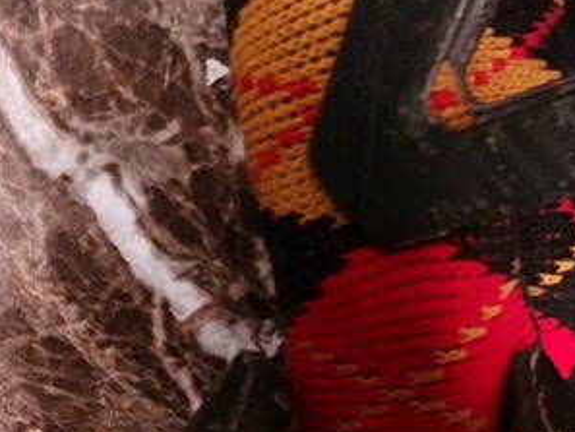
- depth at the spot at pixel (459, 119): 6.8cm.
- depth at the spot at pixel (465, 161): 6.5cm.
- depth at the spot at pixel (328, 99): 7.2cm.
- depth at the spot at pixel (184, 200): 9.6cm.
